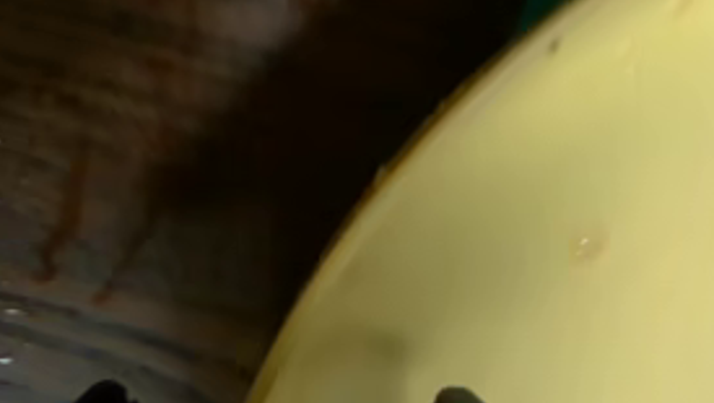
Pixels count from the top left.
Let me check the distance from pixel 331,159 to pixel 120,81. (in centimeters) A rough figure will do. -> 3
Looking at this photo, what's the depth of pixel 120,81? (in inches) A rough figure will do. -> 4
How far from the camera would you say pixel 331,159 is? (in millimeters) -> 121
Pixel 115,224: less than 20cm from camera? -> Yes.
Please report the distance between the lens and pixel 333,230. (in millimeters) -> 124
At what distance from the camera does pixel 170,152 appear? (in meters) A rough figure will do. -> 0.12
